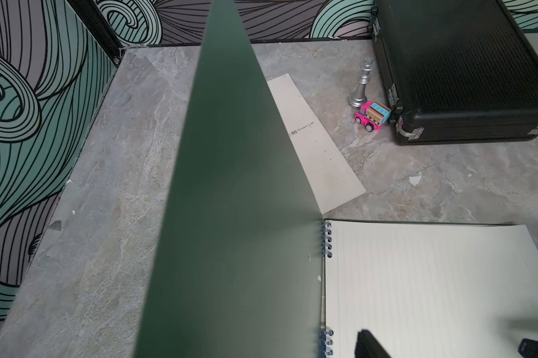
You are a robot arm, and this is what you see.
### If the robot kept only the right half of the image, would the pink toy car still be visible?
Yes

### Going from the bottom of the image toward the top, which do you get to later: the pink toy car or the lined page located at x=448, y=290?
The pink toy car

